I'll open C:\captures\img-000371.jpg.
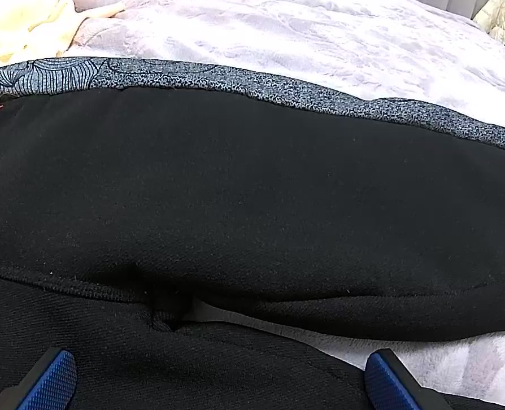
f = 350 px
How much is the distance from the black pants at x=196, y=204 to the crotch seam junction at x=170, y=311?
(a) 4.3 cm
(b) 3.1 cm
a
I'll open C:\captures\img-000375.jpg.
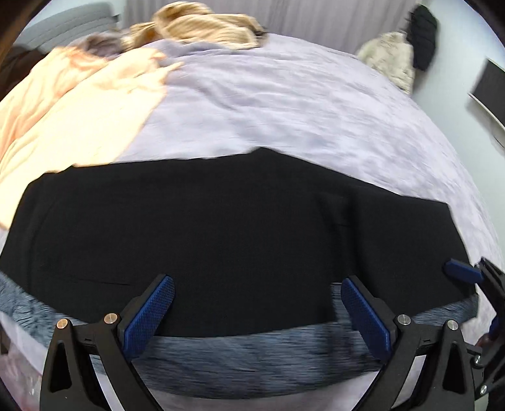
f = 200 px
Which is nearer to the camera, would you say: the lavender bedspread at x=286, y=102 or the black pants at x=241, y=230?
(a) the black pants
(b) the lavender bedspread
a
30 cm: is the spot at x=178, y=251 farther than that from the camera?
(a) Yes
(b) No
b
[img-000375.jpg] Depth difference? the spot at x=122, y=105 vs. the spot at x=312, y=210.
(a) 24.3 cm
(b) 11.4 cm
b
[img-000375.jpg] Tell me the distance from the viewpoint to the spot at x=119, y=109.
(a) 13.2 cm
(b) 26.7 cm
b
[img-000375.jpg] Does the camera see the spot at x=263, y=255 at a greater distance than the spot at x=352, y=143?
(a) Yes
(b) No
b
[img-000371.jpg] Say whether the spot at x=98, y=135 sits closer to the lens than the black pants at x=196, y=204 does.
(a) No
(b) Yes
a
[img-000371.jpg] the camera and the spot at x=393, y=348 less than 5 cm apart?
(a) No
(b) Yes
a
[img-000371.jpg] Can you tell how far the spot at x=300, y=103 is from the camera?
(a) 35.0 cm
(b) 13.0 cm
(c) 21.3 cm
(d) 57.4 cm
c
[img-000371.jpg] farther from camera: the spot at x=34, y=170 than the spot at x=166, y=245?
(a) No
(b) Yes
b
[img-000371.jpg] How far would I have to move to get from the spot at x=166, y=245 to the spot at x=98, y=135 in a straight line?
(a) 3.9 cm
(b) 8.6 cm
b
